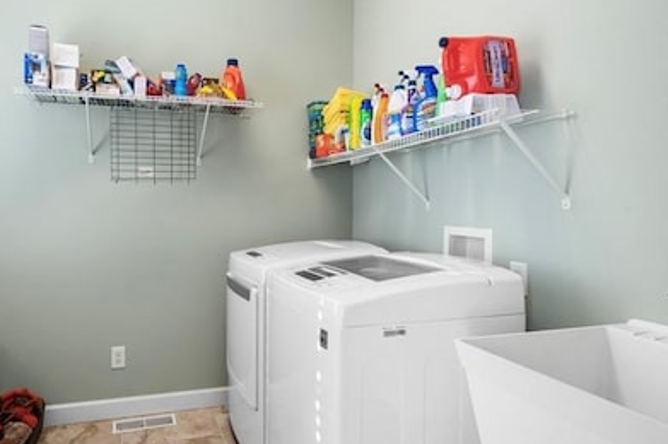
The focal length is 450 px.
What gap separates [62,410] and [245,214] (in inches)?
52.7

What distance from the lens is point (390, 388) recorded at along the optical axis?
118 cm

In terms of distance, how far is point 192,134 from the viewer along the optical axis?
227cm

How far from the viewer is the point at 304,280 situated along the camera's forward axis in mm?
1375

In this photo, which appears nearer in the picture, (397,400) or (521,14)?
(397,400)

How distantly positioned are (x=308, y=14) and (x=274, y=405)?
2.02 meters

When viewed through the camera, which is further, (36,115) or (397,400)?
(36,115)

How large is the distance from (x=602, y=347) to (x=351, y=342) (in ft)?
1.88

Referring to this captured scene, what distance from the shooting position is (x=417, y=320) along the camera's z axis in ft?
3.96

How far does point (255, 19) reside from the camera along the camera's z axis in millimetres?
2374

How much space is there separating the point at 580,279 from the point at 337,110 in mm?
1229

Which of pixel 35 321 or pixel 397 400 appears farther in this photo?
pixel 35 321

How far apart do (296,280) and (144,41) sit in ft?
5.25

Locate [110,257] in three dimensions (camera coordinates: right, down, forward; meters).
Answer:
(-1.15, 0.18, 2.16)

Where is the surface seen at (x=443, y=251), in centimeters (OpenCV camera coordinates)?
(41, 11, 188)

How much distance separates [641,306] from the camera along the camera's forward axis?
4.00ft

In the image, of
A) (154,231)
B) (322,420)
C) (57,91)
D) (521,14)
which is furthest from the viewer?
(154,231)

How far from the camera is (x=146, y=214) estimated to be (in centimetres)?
222

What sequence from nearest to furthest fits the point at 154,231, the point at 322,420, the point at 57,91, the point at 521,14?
the point at 322,420
the point at 521,14
the point at 57,91
the point at 154,231

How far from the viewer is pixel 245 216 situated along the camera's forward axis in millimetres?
2411

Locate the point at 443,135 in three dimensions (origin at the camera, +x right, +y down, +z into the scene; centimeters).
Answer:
(33, -28, 150)

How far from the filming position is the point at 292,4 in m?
2.45

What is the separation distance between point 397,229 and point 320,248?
409 mm
